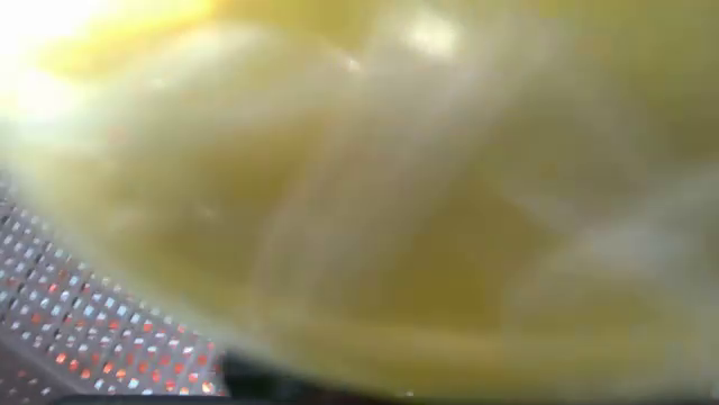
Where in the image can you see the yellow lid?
[360,191]

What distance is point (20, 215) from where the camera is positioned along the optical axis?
9.51 inches

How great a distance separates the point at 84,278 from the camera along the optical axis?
22.8 cm

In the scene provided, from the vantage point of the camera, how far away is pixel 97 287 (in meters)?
0.23

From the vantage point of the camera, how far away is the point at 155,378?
0.21 m

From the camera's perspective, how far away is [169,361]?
21.1cm

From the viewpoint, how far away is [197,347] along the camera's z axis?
8.39 inches
